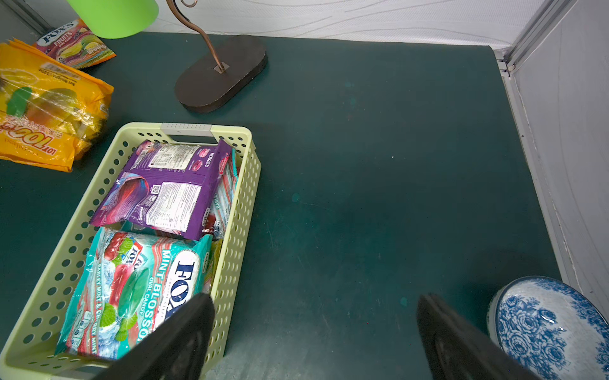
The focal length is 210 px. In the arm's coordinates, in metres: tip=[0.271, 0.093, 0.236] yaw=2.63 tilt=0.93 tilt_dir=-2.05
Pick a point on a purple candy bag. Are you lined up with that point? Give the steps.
Purple candy bag: at (159, 195)
Where the gripper would land if lowered straight down: (319, 302)
Error right in the picture ≈ -0.220 m
Error up in the picture ≈ 0.122 m
Picture right, in the arm's axes = (cos(yaw), sin(yaw)) = (cos(2.63), sin(2.63)) = (-0.872, 0.490)
Picture up, in the arm's axes = (-sin(yaw), cos(yaw)) = (-0.490, -0.872)
Move = error right * picture right + error up * picture up = -0.220 * (-0.872, 0.490) + 0.122 * (-0.490, -0.872) = (0.132, -0.214) m
Goal = tip + move = (0.271, 0.093) + (0.132, -0.214) = (0.403, -0.121) m
Distance to move = sqrt(0.132^2 + (-0.214)^2) = 0.251 m
Lined up (within 0.02 m)? 0.251 >= 0.02, so no
